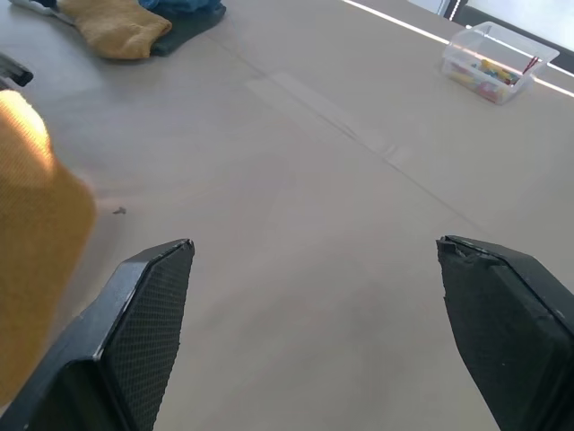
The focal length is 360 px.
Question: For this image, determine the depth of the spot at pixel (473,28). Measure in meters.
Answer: 0.435 m

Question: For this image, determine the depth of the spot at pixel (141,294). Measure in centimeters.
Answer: 6.8 cm

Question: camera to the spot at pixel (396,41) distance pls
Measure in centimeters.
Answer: 48.7 cm

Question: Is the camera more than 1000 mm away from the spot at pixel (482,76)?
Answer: No

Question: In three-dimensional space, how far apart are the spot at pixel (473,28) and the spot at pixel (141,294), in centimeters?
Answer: 51.8 cm

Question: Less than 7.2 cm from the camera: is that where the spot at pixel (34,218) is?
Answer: No

